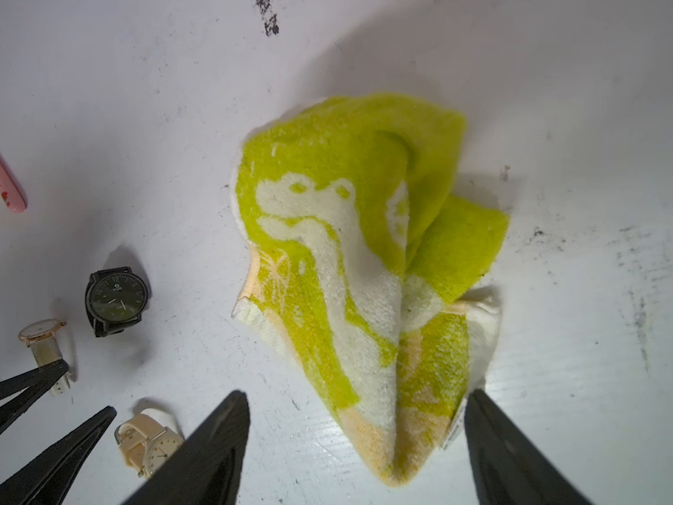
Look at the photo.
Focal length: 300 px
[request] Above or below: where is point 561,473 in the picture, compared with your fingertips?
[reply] below
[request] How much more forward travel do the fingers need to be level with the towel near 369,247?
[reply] roughly 0.042 metres
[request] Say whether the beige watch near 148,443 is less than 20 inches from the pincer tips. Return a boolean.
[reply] true
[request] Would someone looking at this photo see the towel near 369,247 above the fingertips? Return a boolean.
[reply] true
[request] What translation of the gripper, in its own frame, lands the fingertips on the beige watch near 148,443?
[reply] left 0.178 metres; down 0.172 metres; forward 0.089 metres
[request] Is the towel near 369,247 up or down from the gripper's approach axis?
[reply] up
